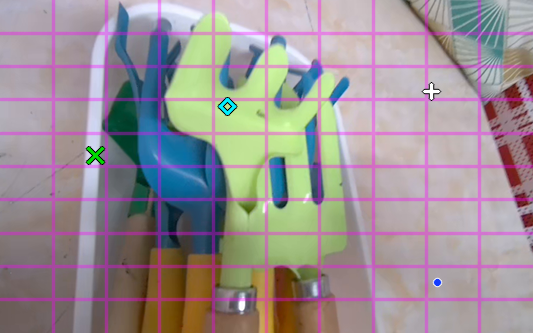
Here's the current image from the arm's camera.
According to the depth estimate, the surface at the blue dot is 0.364 m from the camera.
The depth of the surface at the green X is 0.161 m.
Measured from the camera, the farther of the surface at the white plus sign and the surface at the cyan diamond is the surface at the white plus sign.
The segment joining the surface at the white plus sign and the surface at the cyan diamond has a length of 0.423 m.
